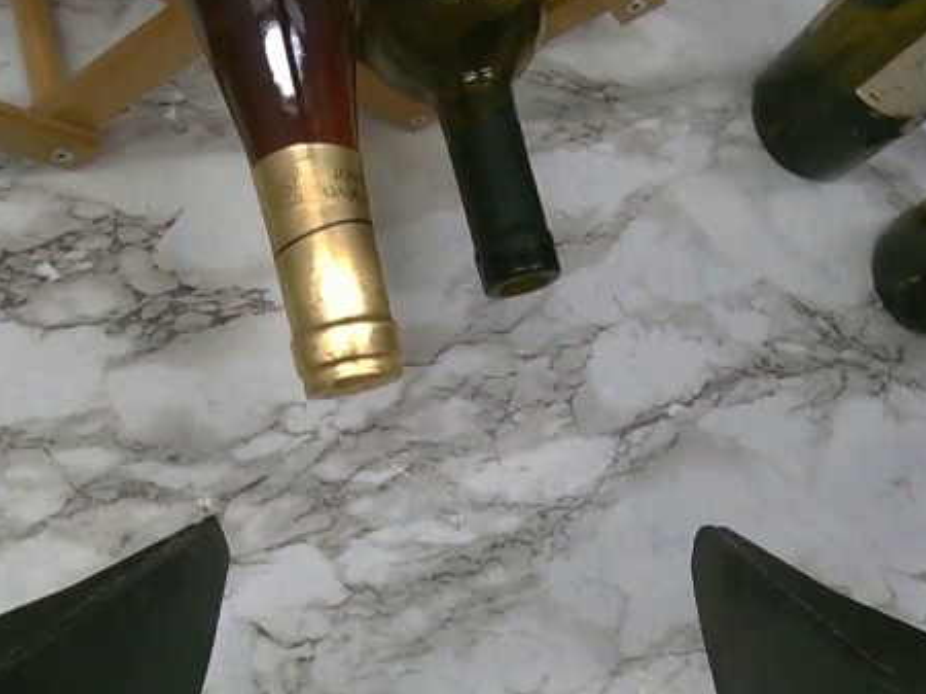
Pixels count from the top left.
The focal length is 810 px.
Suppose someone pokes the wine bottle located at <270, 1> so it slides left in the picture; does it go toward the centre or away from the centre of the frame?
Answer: away from the centre
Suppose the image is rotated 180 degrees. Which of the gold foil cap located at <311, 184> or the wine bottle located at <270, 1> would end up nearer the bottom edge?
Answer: the wine bottle
